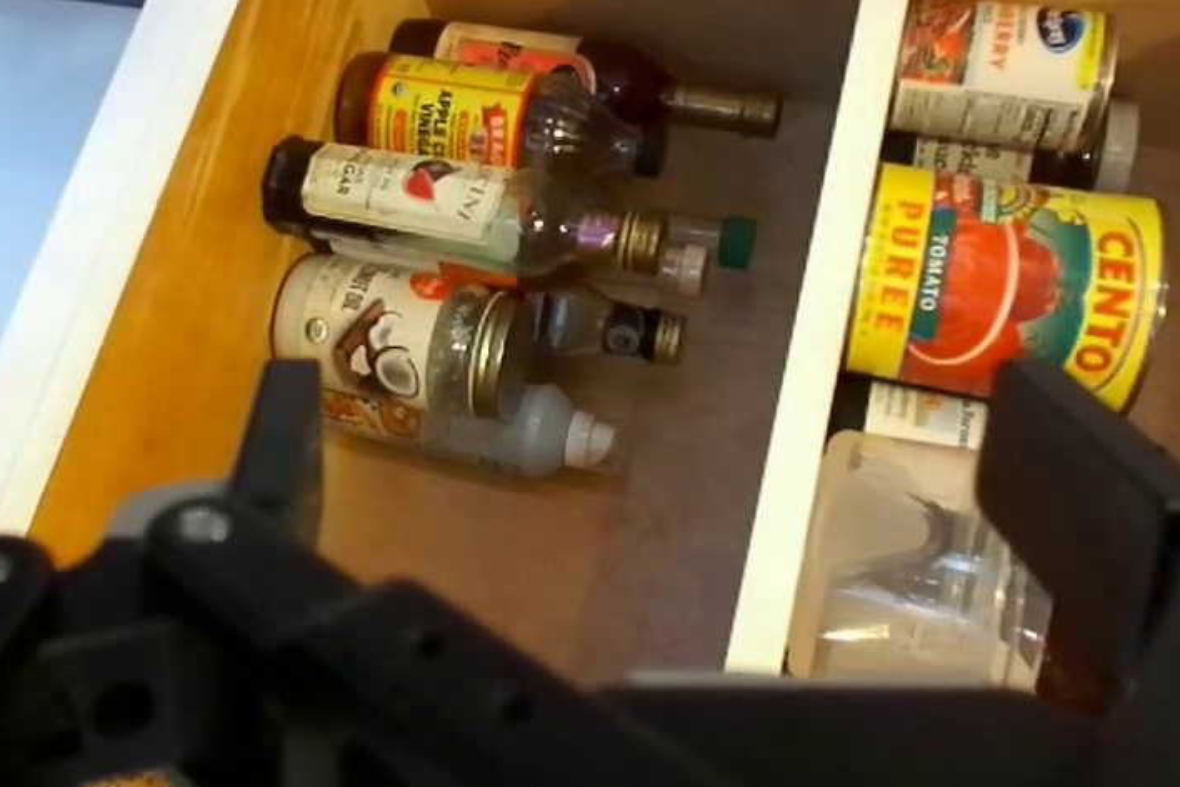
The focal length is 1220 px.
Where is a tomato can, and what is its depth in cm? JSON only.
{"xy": [1005, 62], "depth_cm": 61.6}
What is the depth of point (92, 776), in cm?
11.5
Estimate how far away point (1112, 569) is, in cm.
13.0
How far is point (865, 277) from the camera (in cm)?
52.6
